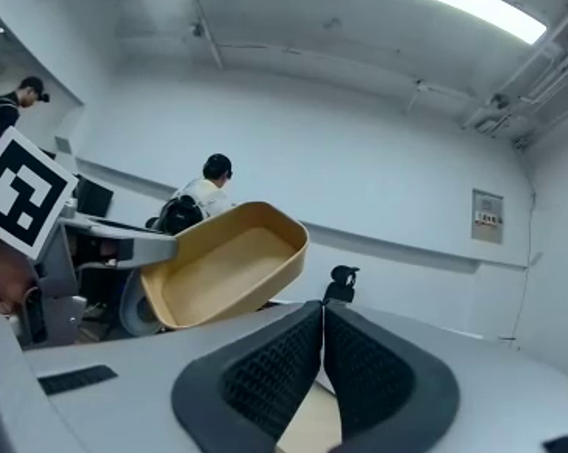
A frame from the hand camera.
depth at the point at [422, 146]	221 centimetres.
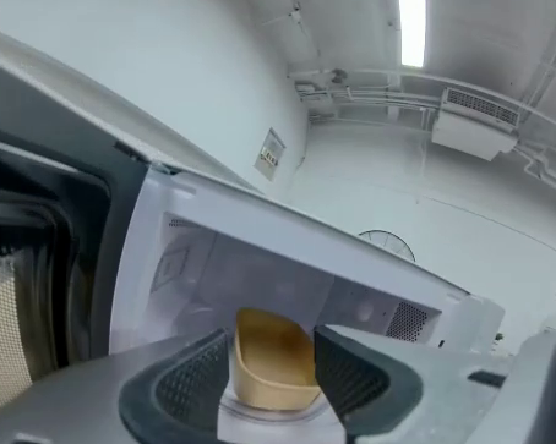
depth at the point at [371, 198]	245 centimetres.
